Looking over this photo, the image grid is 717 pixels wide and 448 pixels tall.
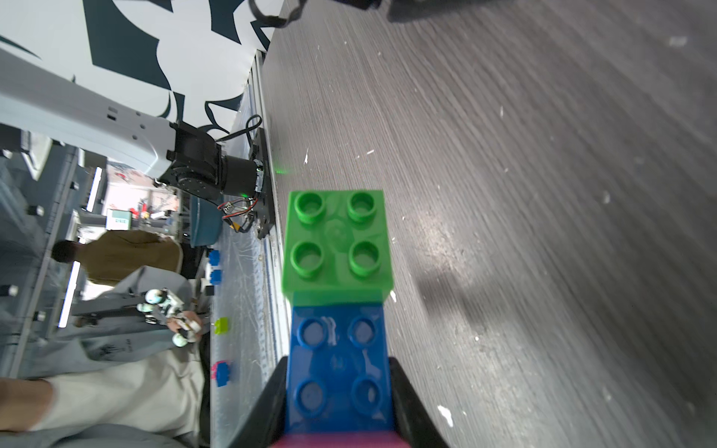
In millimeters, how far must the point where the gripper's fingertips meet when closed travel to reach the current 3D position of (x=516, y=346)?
87

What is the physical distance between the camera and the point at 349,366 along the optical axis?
74mm

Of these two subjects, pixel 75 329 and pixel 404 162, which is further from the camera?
pixel 75 329

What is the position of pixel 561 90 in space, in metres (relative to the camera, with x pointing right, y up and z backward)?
(0.096, 0.057, -0.113)

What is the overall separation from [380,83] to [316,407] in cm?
22.2

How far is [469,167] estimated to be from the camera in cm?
14.7

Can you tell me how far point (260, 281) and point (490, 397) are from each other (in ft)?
1.187

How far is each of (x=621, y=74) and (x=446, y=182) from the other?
0.081 meters

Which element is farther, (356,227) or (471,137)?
(471,137)

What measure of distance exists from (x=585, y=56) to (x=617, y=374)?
4.72 inches

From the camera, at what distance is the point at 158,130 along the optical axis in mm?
328

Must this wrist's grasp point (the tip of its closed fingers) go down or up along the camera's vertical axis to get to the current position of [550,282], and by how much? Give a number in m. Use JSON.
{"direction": "up", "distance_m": 0.027}

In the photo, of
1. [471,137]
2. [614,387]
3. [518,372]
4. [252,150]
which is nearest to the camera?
[614,387]

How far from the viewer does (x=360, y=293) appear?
75mm

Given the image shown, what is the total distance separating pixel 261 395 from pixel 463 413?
0.125 m

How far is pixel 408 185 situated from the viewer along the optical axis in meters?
0.184

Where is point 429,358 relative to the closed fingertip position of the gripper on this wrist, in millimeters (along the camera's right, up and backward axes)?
(52, -30, -67)

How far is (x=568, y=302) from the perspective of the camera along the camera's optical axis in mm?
108

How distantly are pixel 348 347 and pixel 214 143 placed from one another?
0.406 meters

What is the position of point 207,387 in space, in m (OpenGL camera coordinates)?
(-0.439, -0.475, -0.788)

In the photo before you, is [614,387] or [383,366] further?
[614,387]

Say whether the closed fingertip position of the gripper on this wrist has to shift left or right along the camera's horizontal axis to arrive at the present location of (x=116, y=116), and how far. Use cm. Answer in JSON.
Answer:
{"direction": "left", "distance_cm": 27.3}

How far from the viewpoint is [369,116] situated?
227 millimetres

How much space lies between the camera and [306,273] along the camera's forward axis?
0.237 ft

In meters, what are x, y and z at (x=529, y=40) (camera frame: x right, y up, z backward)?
(0.090, 0.086, -0.124)

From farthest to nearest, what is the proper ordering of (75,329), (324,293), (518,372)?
(75,329), (518,372), (324,293)

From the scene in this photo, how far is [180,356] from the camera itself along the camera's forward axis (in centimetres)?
80.3
